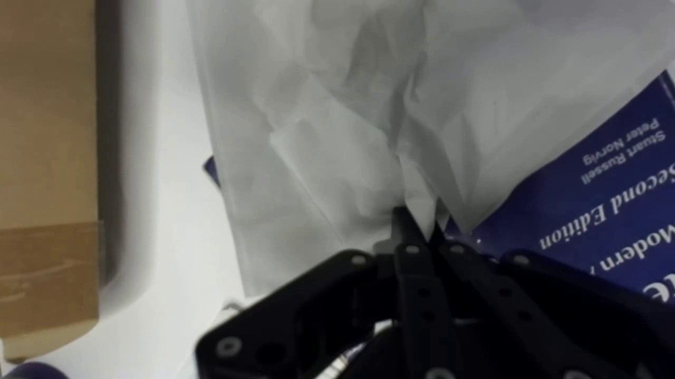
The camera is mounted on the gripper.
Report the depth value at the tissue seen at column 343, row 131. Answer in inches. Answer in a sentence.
Along the camera's viewing axis, the tissue seen at column 343, row 131 is 6.2 inches out.

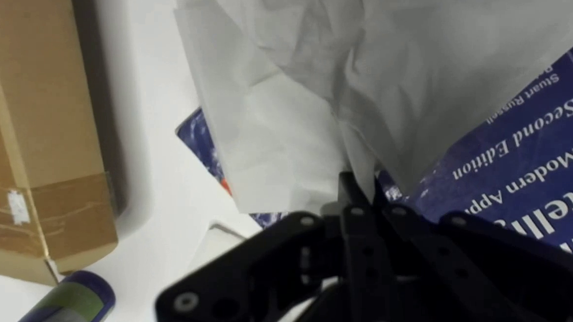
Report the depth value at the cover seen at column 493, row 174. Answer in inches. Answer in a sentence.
Along the camera's viewing axis, the cover seen at column 493, row 174 is 7.3 inches out.

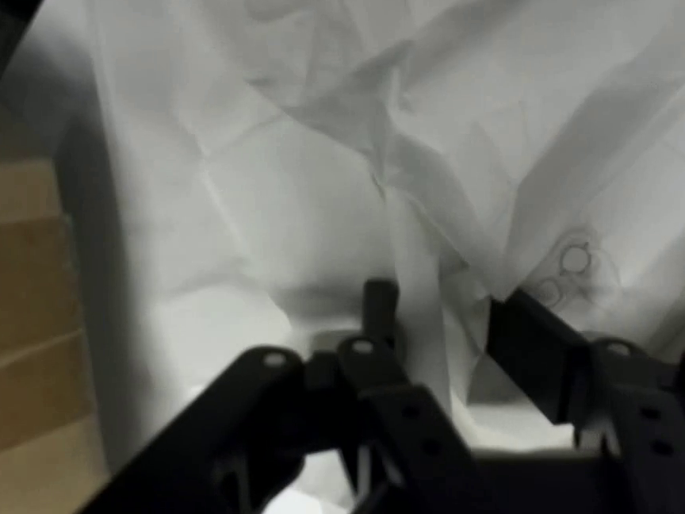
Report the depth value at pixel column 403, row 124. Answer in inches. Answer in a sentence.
Along the camera's viewing axis, pixel column 403, row 124 is 6.0 inches out.

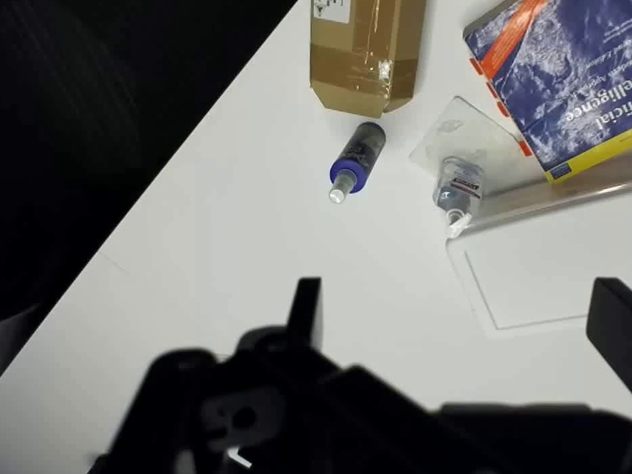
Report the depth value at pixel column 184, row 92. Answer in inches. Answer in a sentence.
Along the camera's viewing axis, pixel column 184, row 92 is 65.7 inches out.

